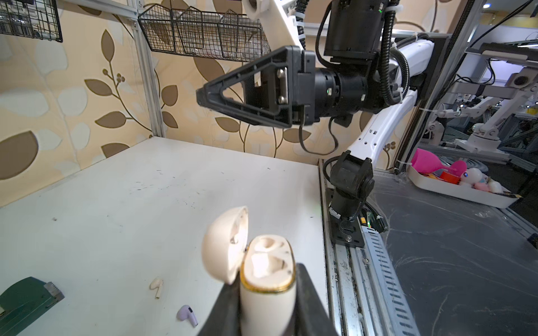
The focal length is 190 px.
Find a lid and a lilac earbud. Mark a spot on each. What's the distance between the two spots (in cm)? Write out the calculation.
Lid: at (227, 233), depth ~ 7.7 cm
Lilac earbud: at (185, 313), depth ~ 26.8 cm
Gap across the image ~ 19.7 cm
Depth gap = 26.8 - 7.7 = 19.1 cm
Distance = sqrt(gap across the image**2 + depth gap**2) = sqrt(19.7**2 + 19.1**2) = 27.4 cm
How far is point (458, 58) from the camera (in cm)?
51.7
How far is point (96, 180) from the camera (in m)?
0.510
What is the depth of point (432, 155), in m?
0.665
